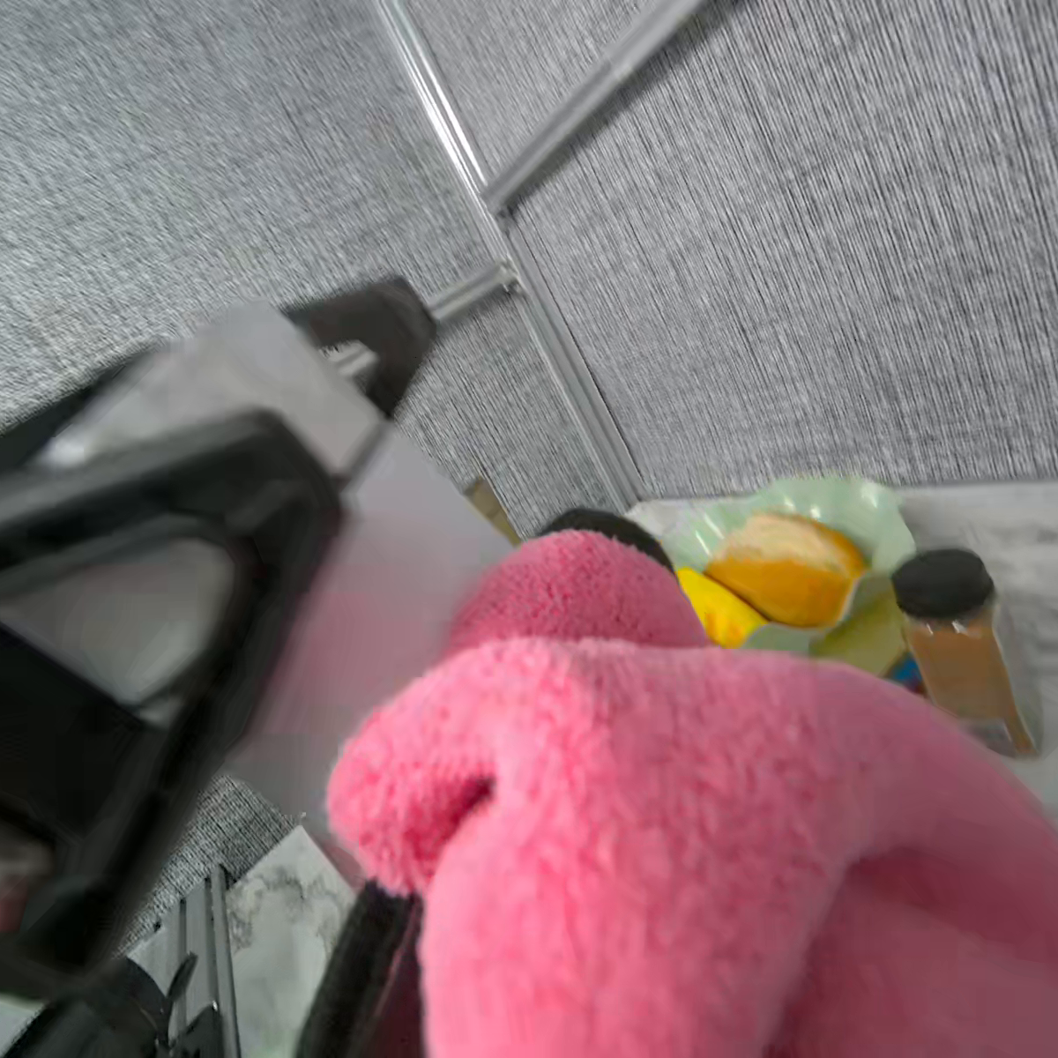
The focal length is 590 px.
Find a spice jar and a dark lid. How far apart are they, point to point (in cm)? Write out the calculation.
Spice jar: at (961, 641), depth ≈ 30.5 cm
Dark lid: at (943, 582), depth ≈ 30.4 cm
Gap across the image ≈ 3.0 cm
Depth gap = 30.5 - 30.4 = 0.1 cm
Distance = sqrt(gap across the image^2 + depth gap^2) = sqrt(3.0^2 + 0.1^2) = 3.0 cm
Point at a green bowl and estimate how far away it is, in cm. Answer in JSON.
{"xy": [855, 504], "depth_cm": 50.6}
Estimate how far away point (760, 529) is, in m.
0.50
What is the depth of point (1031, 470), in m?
0.52
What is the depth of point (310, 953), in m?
0.50
